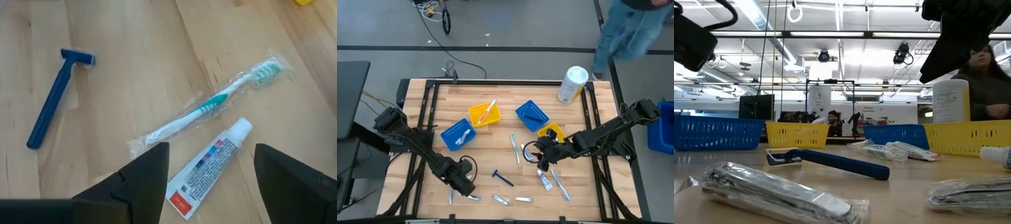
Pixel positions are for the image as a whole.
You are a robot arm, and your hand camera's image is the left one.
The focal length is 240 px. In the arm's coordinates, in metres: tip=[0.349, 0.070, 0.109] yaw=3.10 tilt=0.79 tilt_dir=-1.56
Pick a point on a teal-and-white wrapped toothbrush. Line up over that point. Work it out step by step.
Teal-and-white wrapped toothbrush: at (207, 109)
Spot straight below the gripper: (212, 184)
Gap right in the image ~ -0.002 m
Gap up in the image ~ 0.074 m
Image right, in the arm's axes = (cos(yaw), sin(yaw)) = (cos(3.10), sin(3.10)) = (-0.999, 0.042)
Image up, in the arm's axes = (-sin(yaw), cos(yaw)) = (-0.042, -0.999)
Move = gap right * image right + gap up * image up = -0.002 * (-0.999, 0.042) + 0.074 * (-0.042, -0.999) = (-0.001, -0.074) m
New position = tip + move = (0.349, 0.070) + (-0.001, -0.074) = (0.348, -0.004) m
Distance to move = sqrt((-0.001)**2 + (-0.074)**2) = 0.074 m
Lined up to begin with (within 0.02 m)? 0.074 >= 0.02, so no
